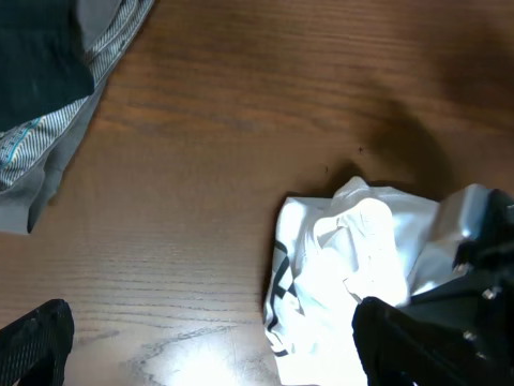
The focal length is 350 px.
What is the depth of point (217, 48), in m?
0.32
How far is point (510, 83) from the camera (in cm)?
34.6
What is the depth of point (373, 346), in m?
0.09
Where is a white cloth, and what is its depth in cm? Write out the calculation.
Location: (351, 236)
Edge pixels: (272, 270), (408, 299)
Size in pixels = √((408 − 272)² + (299 − 270)²) = 139 px
Physical size ≈ 10.5 cm
Distance = focal length × physical size / size in pixels = 350 × 10.5 / 139 = 26.4 cm
